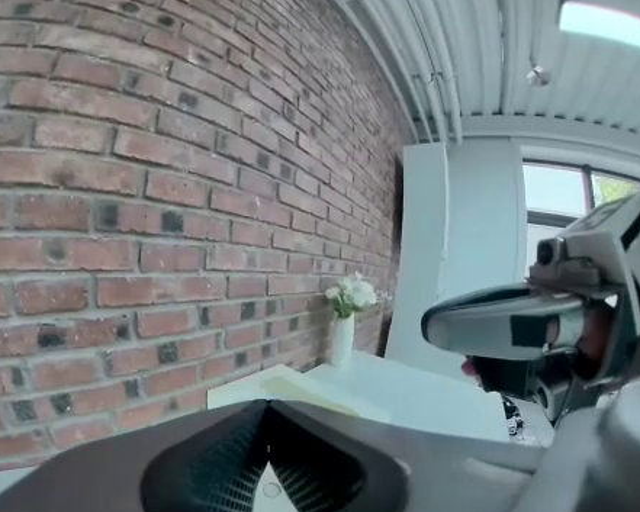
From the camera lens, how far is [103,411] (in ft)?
0.610

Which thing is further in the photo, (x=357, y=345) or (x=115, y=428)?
(x=357, y=345)

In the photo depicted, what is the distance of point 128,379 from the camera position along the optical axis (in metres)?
0.234

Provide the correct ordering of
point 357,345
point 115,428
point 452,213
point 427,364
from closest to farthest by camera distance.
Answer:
point 115,428 < point 357,345 < point 427,364 < point 452,213

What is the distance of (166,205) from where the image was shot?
30.9 cm

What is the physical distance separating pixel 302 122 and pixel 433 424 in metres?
0.891

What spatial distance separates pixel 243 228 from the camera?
45.0 cm

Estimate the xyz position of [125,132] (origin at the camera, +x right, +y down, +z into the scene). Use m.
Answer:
(-0.282, -0.210, 0.243)

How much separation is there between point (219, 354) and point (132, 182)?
14.52 inches

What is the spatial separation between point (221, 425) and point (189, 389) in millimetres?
399

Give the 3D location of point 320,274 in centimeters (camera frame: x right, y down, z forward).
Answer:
(0.1, 6.1, 71.8)

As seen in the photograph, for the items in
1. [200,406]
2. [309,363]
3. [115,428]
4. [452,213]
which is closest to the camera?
[115,428]

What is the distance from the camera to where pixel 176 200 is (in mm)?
323

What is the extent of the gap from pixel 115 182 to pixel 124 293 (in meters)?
0.173

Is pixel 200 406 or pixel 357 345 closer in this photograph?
pixel 200 406

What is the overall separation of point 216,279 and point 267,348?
9.72 inches

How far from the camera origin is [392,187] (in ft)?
4.651

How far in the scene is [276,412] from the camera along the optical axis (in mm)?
84

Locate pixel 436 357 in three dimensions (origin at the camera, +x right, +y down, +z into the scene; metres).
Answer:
(0.715, 0.570, 1.183)

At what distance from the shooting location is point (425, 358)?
1.210 m

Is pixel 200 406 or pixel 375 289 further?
pixel 375 289

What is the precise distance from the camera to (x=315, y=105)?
2.212 ft

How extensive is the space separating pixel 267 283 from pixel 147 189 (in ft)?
1.083
